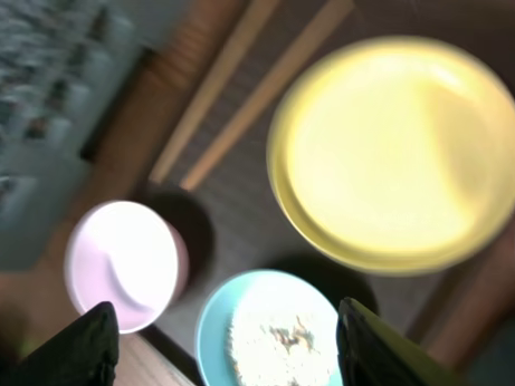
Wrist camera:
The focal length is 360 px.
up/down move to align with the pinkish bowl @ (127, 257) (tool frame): 14.3cm down
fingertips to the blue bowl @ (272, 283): 21.1cm
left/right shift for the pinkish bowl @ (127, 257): 9.9cm left
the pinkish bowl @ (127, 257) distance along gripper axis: 24.9cm
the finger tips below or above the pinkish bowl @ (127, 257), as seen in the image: below
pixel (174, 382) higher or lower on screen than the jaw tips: lower
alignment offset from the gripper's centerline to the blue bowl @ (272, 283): 4.2cm right; 11.6cm down
